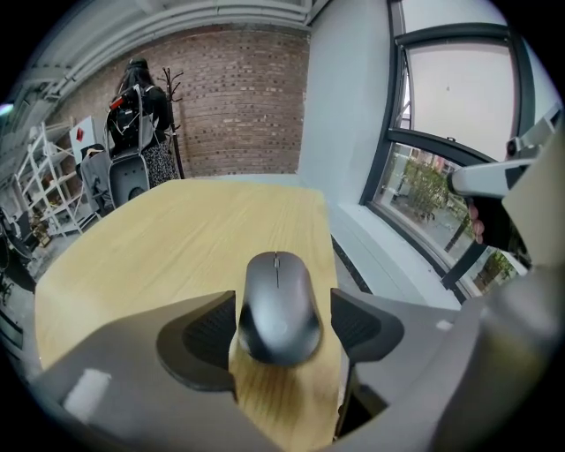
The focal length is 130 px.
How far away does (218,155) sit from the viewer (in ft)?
5.216

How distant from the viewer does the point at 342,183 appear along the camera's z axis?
3.390 feet

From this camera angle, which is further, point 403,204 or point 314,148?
point 314,148

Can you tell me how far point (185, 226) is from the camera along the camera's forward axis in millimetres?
207

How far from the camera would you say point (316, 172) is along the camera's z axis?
1444 millimetres

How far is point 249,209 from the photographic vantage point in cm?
26.3

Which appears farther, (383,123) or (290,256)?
(383,123)

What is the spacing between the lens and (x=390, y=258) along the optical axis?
2.136 feet

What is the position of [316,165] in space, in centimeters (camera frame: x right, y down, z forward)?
(38.9, -69.8, 143.0)

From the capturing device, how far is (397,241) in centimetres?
75.4

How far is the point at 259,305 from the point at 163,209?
12.87 inches

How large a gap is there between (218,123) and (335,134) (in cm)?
140.8

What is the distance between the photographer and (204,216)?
23.5 centimetres

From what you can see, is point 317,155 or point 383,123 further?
point 317,155

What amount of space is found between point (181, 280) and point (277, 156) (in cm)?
197.8

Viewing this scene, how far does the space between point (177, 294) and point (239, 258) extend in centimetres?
8.4

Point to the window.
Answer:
(437, 191)

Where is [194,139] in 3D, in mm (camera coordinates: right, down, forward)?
(-1145, -1127, 1373)

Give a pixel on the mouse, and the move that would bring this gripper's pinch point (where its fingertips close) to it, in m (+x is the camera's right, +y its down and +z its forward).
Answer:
[278, 305], offset (-0.011, 0.001, -0.026)
